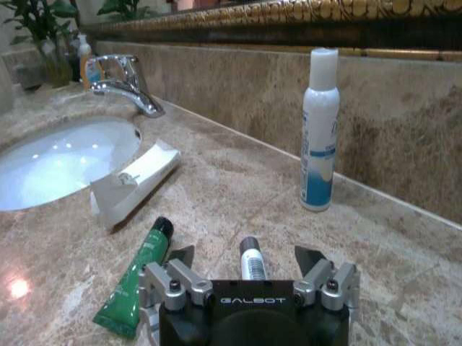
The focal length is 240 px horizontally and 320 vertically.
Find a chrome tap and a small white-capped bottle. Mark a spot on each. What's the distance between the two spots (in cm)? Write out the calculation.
Chrome tap: pixel (129, 84), depth: about 62.4 cm
Small white-capped bottle: pixel (318, 130), depth: about 25.5 cm
Difference across the image: about 39.6 cm
Depth difference = 62.4 - 25.5 = 36.9 cm
Distance = sqrt(difference across the image^2 + depth difference^2) = sqrt(39.6^2 + 36.9^2) = 54.1 cm
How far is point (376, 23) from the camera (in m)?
0.250
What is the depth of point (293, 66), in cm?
34.8
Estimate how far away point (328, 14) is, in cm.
27.8
